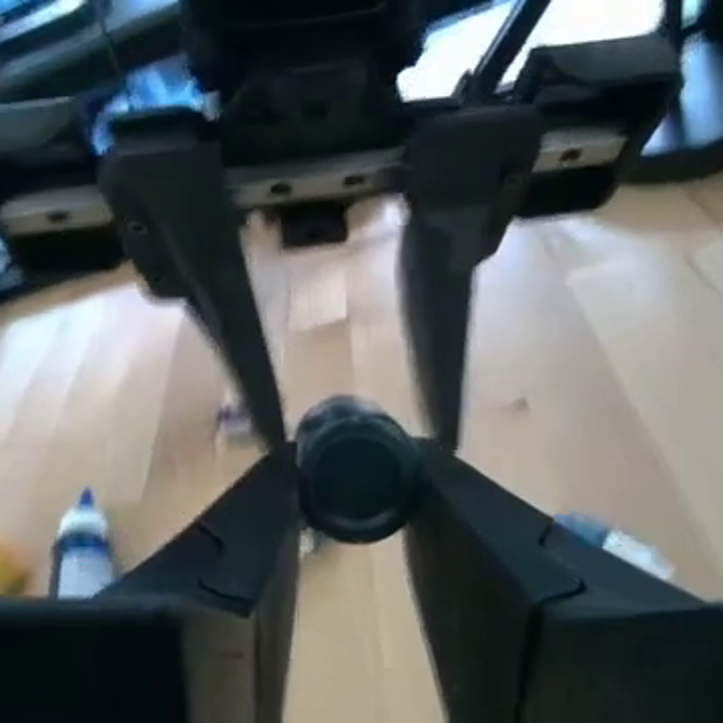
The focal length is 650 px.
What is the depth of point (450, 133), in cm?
15.3
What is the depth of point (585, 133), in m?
0.18
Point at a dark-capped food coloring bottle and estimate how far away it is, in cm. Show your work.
Pixel: (356, 468)
Opposite edges: (300, 469), (418, 469)
Size in pixels = 418 − 300 = 118 px
Physical size ≈ 1.8 cm
Distance from the camera = focal length × physical size / size in pixels = 650 × 1.8 / 118 = 9.9 cm
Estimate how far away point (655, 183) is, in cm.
45.1
